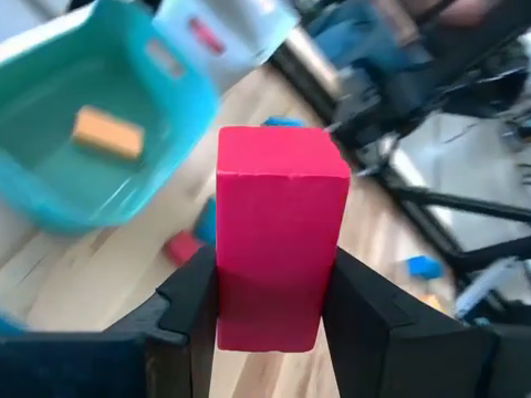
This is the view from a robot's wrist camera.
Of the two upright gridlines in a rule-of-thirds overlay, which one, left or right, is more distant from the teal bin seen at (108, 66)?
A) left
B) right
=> B)
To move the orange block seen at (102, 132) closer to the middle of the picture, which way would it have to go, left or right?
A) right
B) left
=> A)
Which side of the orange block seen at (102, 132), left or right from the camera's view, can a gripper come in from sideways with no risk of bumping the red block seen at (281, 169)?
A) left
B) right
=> A)
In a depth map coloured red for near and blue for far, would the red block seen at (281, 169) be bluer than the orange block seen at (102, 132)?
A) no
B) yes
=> A)
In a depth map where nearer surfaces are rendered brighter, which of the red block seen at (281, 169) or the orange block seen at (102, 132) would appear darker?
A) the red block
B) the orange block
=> B)
